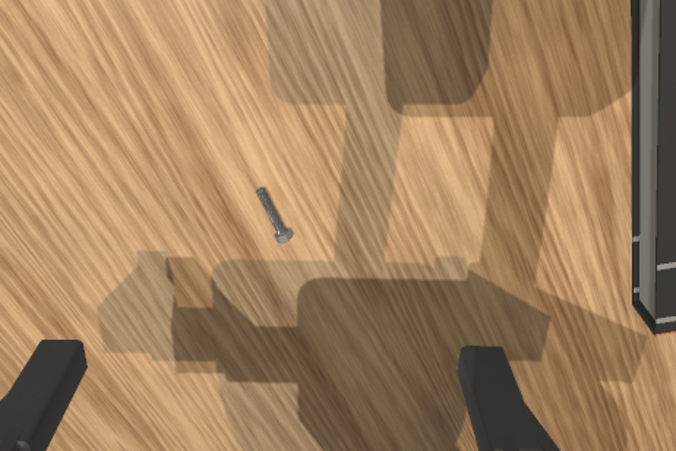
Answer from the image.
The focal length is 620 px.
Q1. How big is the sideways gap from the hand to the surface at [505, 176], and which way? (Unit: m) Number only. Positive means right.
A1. 0.066

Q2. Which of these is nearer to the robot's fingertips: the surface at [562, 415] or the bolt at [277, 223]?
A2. bolt at [277, 223]

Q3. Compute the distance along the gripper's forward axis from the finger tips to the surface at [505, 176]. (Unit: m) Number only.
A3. 0.062

